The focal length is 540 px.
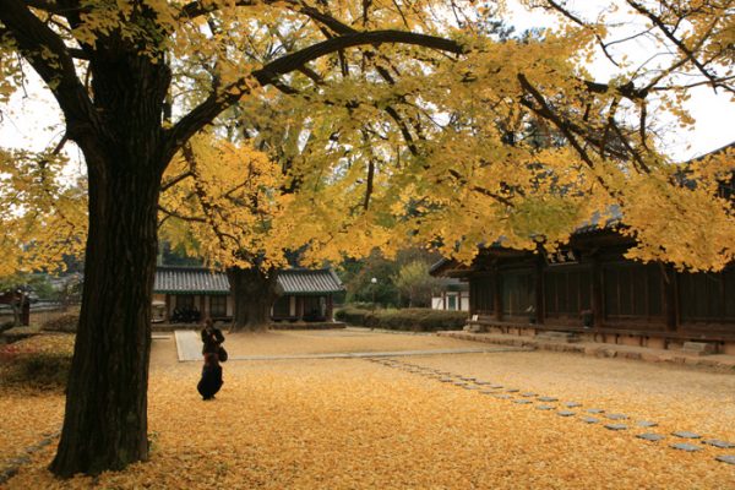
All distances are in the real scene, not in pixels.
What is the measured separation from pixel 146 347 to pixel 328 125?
2946mm

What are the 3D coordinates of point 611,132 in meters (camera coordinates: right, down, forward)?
(3.66, -1.68, 8.10)

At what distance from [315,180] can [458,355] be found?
1138cm

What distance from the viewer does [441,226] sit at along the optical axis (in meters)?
5.86

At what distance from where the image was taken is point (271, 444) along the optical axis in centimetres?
598

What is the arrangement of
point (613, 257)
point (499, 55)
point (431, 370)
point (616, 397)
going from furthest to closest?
point (613, 257), point (431, 370), point (616, 397), point (499, 55)

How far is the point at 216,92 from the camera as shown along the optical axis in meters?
5.09

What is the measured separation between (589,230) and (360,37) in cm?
1228

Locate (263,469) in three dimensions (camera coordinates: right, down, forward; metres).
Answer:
(-0.97, 2.11, 5.07)

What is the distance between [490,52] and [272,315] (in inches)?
1255

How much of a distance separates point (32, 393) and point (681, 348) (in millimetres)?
15008

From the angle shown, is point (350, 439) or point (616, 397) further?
point (616, 397)

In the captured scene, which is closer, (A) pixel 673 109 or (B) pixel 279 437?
(A) pixel 673 109

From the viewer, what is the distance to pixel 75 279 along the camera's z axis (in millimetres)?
32312

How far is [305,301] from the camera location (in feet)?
118

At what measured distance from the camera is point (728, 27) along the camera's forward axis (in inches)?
186

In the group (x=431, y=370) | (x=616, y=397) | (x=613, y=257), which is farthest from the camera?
(x=613, y=257)

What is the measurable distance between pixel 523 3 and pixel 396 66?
1835 millimetres

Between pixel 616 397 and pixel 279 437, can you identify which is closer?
pixel 279 437

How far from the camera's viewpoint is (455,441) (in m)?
6.05

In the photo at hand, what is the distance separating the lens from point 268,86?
20.9ft

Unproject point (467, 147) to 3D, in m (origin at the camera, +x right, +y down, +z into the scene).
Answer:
(1.00, -0.97, 5.40)

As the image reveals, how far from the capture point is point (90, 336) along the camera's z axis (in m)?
4.81
